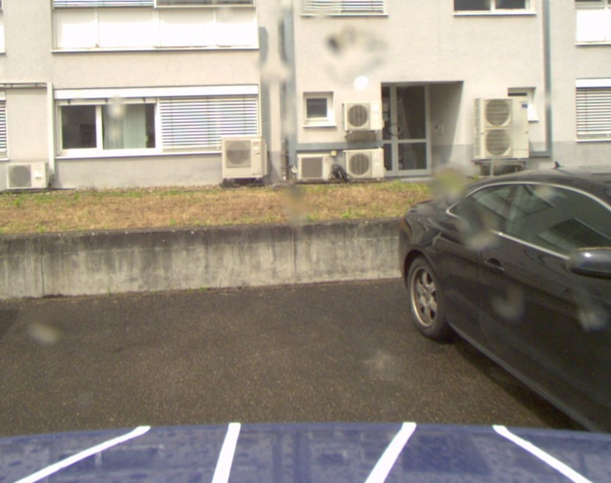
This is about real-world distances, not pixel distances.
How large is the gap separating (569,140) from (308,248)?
912cm

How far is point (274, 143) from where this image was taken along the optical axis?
10.9 m

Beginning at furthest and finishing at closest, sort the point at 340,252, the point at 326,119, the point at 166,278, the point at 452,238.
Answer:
the point at 326,119, the point at 340,252, the point at 166,278, the point at 452,238

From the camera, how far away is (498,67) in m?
11.7

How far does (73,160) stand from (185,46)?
3371mm

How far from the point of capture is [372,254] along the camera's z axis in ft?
19.5

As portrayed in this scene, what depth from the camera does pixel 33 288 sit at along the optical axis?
515cm

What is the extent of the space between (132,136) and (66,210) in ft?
9.51

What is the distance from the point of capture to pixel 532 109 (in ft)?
40.0

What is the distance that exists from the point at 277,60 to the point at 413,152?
544cm

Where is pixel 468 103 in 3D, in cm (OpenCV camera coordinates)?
(351, -307, 1170)

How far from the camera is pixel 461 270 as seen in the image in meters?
3.62

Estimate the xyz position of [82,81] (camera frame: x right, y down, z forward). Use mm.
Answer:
(-4609, -3249, 9786)

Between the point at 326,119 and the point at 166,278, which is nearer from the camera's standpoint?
the point at 166,278

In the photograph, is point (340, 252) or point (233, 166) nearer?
point (340, 252)

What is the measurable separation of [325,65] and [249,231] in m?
6.02

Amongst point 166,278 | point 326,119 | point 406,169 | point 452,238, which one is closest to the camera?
point 452,238

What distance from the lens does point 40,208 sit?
8.65 metres

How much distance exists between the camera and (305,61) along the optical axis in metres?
10.7

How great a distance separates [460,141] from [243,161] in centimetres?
505

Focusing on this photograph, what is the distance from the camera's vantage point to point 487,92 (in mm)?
11752

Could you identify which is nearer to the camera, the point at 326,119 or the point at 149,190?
the point at 149,190

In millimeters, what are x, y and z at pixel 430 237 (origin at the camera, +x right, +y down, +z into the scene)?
(939, -51, 4242)
